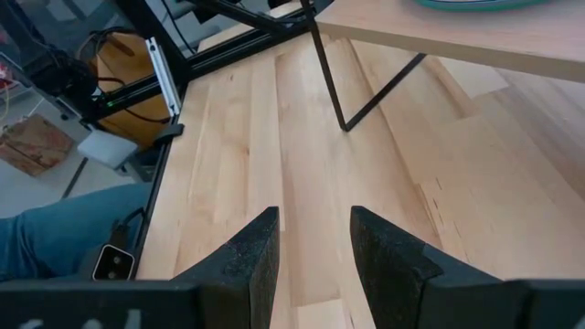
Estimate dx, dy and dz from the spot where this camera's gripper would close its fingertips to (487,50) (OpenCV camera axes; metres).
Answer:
(0.103, -0.085, 0.060)

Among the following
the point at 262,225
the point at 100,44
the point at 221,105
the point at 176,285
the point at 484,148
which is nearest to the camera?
the point at 176,285

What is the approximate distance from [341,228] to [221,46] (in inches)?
19.87

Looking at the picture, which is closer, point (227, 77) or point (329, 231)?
point (329, 231)

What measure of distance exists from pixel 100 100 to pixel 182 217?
0.47m

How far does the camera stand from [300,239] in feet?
0.99

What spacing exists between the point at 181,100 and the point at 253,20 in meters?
0.21

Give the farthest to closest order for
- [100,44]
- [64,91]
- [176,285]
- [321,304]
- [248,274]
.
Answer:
[100,44] > [64,91] > [321,304] > [248,274] > [176,285]

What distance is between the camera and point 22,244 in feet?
1.92

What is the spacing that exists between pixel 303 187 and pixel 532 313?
0.31m

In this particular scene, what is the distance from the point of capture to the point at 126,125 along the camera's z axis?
34.33 inches

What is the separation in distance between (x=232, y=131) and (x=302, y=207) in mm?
198

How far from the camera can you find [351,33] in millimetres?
241

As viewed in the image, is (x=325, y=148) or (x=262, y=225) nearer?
(x=262, y=225)

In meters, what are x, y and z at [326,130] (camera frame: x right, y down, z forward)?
(0.048, -0.047, 0.388)

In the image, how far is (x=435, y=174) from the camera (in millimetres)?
293

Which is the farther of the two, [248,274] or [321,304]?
[321,304]

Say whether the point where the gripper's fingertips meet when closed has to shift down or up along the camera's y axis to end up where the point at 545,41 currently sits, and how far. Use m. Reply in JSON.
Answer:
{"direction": "up", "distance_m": 0.084}

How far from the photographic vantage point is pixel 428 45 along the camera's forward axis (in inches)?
7.67

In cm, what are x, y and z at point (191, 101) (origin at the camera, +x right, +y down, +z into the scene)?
(-19.1, -12.4, 57.0)

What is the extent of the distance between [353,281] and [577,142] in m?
0.24

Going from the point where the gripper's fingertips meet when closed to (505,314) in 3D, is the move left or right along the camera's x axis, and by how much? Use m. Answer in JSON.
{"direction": "right", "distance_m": 0.019}

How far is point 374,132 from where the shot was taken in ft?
1.17

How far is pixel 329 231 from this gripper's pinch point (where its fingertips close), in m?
0.20

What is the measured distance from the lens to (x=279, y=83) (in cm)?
50.1

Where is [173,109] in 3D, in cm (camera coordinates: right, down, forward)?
(-22.3, -10.8, 56.1)

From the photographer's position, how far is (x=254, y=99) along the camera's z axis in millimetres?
498
